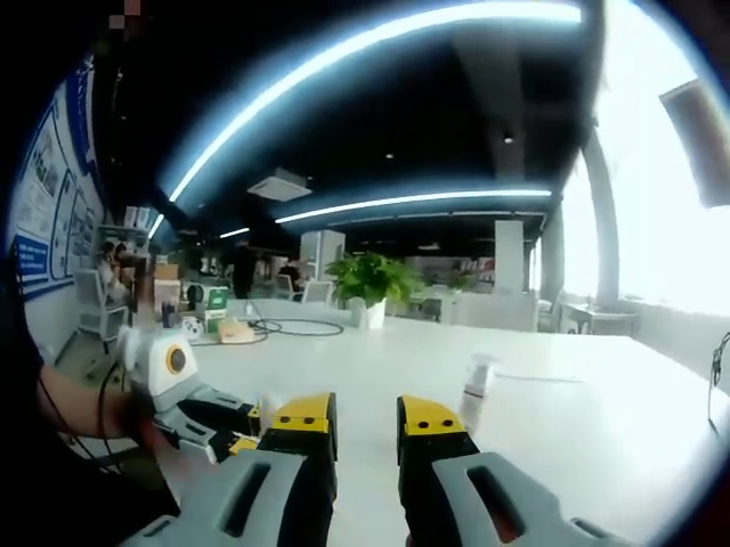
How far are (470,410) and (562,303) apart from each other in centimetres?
252.6

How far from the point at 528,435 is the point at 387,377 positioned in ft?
1.02

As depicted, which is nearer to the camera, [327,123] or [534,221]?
[327,123]

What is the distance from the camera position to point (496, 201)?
12.215ft

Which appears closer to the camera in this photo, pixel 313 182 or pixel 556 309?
pixel 556 309

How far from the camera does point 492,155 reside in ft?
8.24

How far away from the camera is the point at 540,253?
13.823 ft

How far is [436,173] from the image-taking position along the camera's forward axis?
3.15m

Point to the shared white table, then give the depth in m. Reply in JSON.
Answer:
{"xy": [548, 399], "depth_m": 0.323}

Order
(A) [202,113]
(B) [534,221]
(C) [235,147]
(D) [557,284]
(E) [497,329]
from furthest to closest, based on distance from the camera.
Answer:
(B) [534,221] > (D) [557,284] > (C) [235,147] > (A) [202,113] > (E) [497,329]

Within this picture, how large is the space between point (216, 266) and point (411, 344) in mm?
5405

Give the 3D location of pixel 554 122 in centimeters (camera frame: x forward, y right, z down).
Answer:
(160.4, 189.0, -167.9)

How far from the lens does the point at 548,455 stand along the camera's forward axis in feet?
0.59

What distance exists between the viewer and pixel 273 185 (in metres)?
3.47

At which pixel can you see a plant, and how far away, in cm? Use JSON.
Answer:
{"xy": [366, 278], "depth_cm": 91.1}

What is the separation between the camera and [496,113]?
70.45 inches

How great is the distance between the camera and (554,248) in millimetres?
3327

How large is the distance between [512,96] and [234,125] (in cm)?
284.8

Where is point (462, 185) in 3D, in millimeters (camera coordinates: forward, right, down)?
(3334, 1323, -1469)
